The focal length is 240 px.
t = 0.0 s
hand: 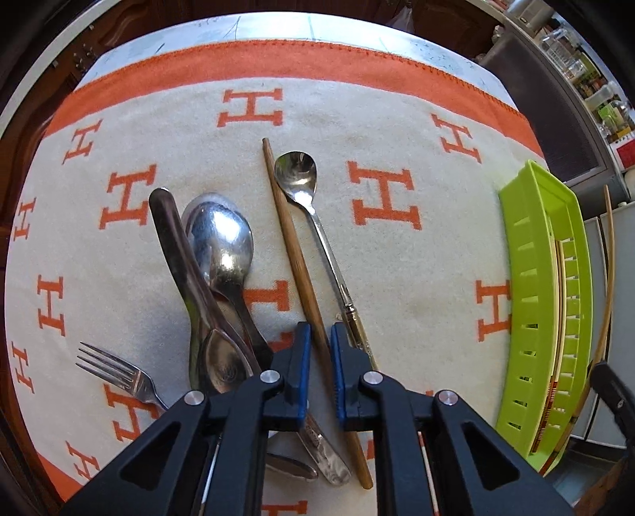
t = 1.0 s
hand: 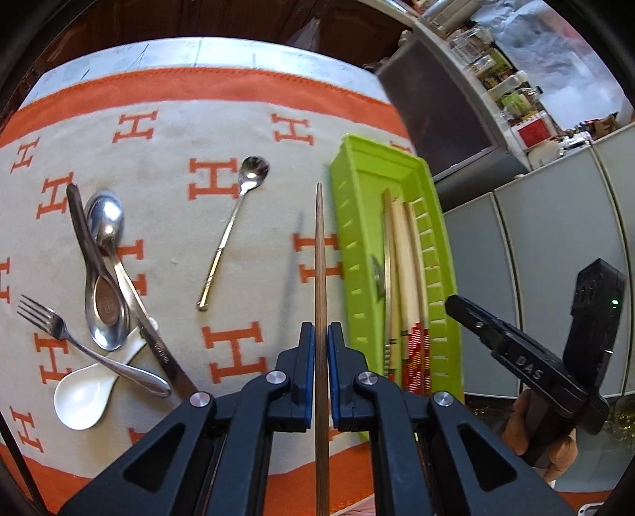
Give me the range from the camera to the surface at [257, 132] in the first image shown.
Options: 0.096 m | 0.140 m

0.140 m

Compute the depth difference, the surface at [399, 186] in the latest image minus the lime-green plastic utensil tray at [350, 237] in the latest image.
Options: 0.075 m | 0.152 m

0.075 m

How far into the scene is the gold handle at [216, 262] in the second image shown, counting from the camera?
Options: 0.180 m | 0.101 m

0.180 m

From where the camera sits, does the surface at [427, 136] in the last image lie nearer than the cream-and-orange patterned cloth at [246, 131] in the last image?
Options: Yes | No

No

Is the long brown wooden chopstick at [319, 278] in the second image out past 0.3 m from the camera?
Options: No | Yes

No

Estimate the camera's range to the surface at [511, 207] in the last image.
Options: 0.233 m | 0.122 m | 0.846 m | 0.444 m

0.444 m

